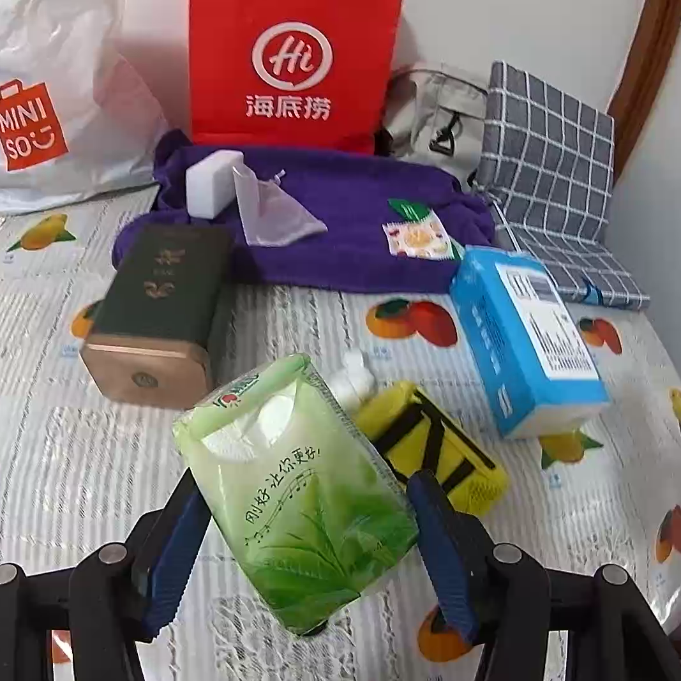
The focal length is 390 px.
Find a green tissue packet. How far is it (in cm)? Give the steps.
Location: (313, 516)
Edge pixels: (225, 537), (366, 438)
Apparent size = sqrt((366 - 225)**2 + (537 - 438)**2) = 172 px
Real size ~ 4.8 cm
Depth = focal length * real size / apparent size = 390 * 4.8 / 172 = 10.9 cm
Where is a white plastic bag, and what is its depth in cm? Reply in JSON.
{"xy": [61, 121], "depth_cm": 26.5}
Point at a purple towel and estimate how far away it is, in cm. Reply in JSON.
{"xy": [341, 187], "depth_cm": 42.9}
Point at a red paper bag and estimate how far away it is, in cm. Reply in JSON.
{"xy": [291, 46], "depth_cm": 30.9}
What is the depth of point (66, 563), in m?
0.184
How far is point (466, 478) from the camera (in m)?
0.228
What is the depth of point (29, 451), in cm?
21.9
